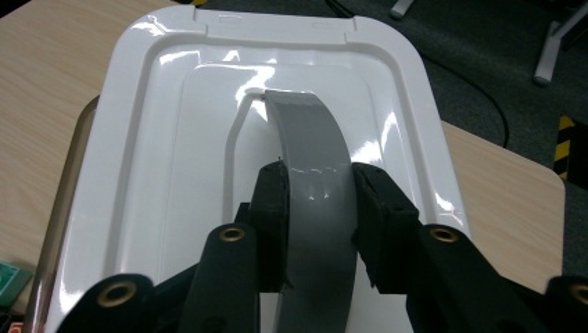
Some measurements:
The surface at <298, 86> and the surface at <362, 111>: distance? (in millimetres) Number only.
38
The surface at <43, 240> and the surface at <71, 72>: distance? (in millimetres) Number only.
230
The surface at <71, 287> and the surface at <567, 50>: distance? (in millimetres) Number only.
2119
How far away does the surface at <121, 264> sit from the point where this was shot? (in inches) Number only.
4.2
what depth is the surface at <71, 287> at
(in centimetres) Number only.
9.1
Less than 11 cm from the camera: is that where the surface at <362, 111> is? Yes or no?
no
